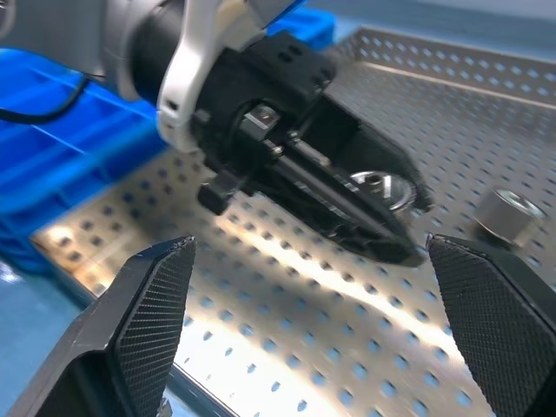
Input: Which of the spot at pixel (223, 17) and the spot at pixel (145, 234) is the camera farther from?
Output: the spot at pixel (145, 234)
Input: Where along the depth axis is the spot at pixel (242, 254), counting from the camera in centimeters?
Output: about 23.7 centimetres
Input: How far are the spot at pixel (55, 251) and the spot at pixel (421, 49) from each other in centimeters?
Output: about 44.3 centimetres
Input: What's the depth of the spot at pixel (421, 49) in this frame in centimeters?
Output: about 42.0 centimetres
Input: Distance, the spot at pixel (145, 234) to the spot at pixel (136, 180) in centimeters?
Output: about 5.6 centimetres
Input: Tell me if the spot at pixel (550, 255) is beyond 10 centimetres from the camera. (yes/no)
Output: yes
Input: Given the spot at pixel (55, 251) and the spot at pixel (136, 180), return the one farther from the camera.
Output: the spot at pixel (136, 180)
